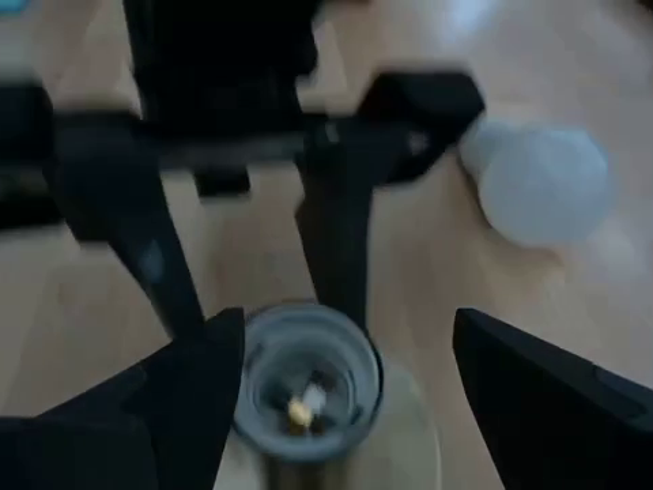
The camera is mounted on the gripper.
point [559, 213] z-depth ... 213 mm
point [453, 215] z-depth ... 248 mm
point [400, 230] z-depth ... 239 mm
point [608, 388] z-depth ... 68 mm
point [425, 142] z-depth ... 184 mm
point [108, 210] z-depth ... 122 mm
